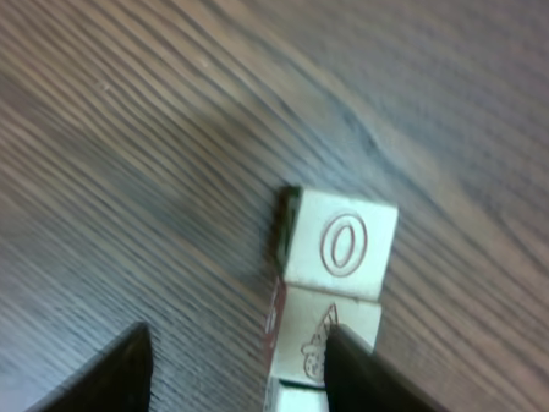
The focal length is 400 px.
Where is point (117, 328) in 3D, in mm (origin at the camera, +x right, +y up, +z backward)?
(-60, -47, -147)

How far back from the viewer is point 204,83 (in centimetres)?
14.5

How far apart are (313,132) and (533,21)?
3.64 inches

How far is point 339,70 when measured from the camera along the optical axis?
0.492 ft

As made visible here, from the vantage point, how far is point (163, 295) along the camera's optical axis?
14.8 cm

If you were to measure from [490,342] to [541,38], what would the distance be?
0.117 metres

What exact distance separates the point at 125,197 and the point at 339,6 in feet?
0.351

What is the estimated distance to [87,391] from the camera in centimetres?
5.9

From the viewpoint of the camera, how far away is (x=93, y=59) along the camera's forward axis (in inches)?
5.54

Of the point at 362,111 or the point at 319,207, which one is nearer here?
the point at 319,207

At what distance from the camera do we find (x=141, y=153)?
5.69 inches

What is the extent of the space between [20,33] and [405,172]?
0.505ft

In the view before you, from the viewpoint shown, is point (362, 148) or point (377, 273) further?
point (362, 148)

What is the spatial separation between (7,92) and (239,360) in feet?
0.440

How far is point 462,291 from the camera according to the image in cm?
15.9

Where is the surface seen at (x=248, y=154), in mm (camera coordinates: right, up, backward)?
(-10, 19, -148)

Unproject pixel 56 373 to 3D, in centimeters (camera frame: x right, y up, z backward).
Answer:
(-8.4, -6.5, -14.6)

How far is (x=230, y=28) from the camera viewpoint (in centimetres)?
14.5

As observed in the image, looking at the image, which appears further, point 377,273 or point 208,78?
point 208,78

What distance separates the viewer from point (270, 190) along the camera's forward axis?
0.150m

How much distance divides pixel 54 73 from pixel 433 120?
143 millimetres
